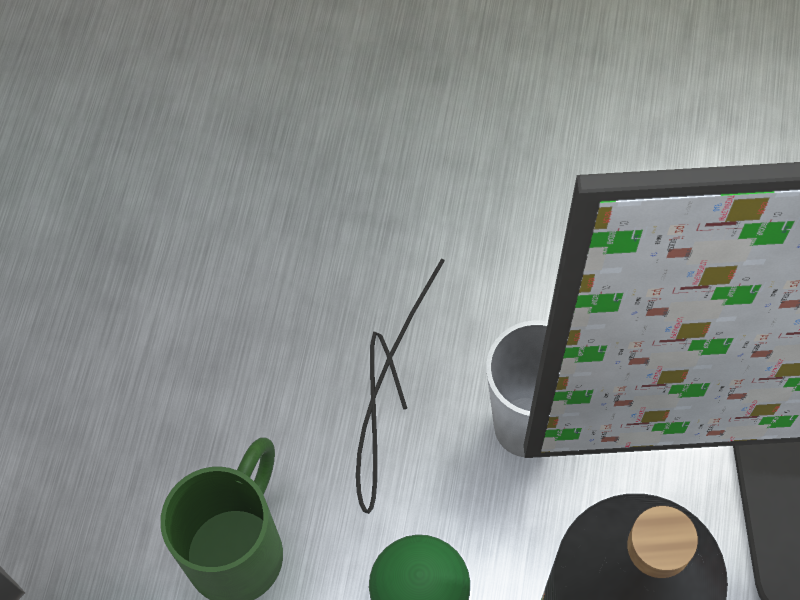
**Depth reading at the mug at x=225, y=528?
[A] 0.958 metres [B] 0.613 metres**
[A] 0.958 metres

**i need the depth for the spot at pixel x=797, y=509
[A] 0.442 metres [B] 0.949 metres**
[B] 0.949 metres

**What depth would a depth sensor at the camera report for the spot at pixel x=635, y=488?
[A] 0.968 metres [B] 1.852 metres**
[A] 0.968 metres

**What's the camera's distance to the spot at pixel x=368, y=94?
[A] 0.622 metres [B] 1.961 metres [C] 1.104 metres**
[C] 1.104 metres

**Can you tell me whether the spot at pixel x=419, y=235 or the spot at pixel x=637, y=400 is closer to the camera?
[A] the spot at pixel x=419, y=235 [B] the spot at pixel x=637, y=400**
[B] the spot at pixel x=637, y=400

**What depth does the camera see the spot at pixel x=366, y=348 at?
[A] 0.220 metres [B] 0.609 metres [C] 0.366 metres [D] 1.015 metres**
[D] 1.015 metres

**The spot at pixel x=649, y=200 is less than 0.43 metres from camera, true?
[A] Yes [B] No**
[B] No

